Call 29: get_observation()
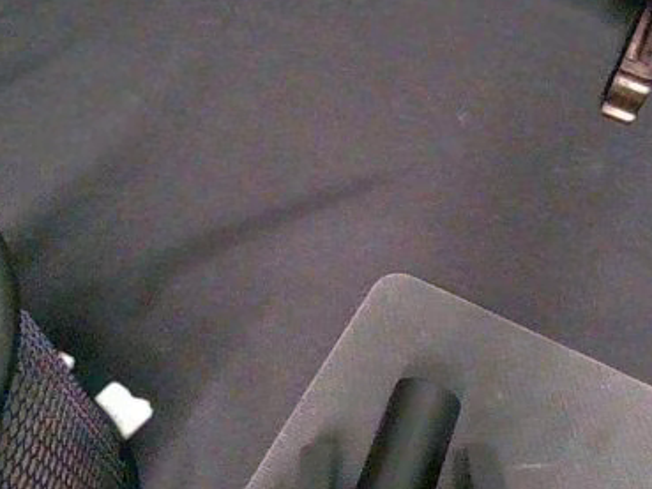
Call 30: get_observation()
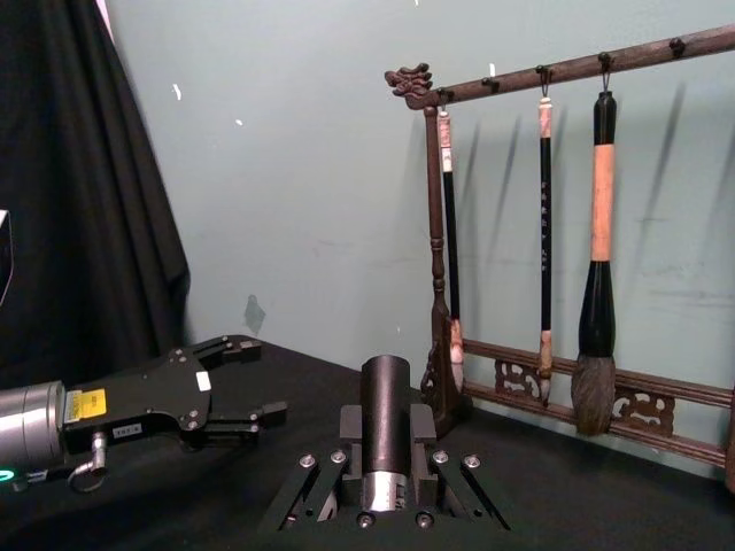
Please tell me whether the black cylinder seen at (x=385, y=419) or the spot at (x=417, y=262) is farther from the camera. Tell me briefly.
The spot at (x=417, y=262) is further away.
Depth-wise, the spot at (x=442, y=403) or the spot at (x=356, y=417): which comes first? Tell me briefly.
Pretty sure it's the spot at (x=356, y=417).
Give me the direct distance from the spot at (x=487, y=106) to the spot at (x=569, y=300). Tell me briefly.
My estimate is 19.6 cm.
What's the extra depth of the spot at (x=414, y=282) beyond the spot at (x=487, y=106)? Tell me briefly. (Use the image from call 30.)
I'd say 11.8 cm.
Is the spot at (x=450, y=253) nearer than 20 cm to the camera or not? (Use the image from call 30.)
nope
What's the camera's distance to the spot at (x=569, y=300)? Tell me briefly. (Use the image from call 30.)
The camera is 41.5 cm from the spot at (x=569, y=300).
